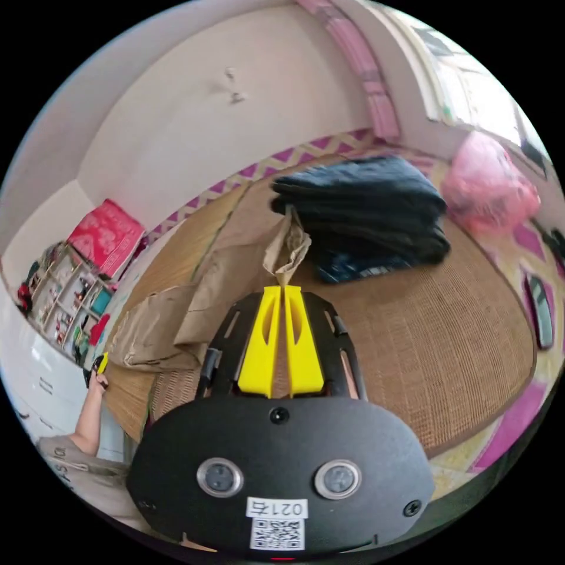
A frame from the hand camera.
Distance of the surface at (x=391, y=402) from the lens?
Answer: 9 in
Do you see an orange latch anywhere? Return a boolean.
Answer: False
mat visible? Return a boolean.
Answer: True
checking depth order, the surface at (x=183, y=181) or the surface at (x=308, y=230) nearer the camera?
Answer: The surface at (x=308, y=230)
